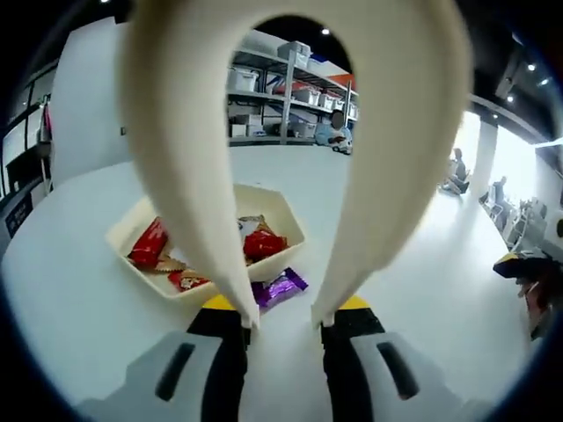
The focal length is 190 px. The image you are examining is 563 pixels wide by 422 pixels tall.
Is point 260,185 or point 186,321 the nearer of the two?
point 186,321

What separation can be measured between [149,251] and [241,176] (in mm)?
322

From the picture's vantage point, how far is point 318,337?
10.9 cm

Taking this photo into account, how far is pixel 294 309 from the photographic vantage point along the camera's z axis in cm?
13.1

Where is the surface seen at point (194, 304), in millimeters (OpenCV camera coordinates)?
(-66, 68, 111)

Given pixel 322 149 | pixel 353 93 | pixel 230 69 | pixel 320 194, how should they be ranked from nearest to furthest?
1. pixel 320 194
2. pixel 322 149
3. pixel 230 69
4. pixel 353 93

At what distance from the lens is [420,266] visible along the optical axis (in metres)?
0.18

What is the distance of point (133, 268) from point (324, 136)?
2.34 meters

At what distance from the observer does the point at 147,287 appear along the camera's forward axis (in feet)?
0.40

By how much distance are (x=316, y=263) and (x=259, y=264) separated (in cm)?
7.8

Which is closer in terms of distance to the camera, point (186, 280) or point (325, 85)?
point (186, 280)

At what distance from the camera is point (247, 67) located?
206.7 cm

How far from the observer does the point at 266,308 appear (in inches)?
5.08

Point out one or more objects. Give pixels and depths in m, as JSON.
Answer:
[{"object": "purple wrapped candy", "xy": [281, 286], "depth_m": 0.141}, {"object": "cream container", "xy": [268, 200], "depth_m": 0.241}, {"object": "white table", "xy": [422, 289], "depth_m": 0.147}]

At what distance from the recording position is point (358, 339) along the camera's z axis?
0.05 meters

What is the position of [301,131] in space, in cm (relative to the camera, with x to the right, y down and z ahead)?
(23.5, -119.1, 260.0)

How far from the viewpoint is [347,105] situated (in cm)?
289.3

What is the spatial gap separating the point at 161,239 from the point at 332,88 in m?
3.70
